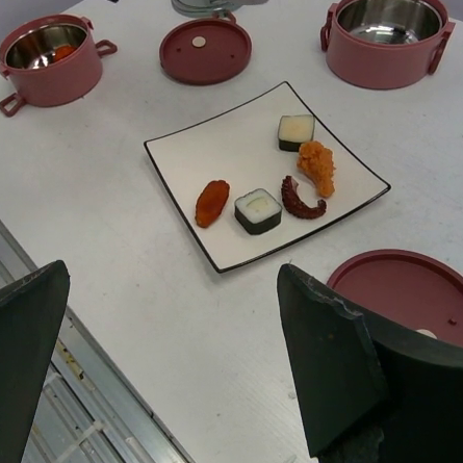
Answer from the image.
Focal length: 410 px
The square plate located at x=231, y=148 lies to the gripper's right.
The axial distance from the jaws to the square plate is 32.5 cm.
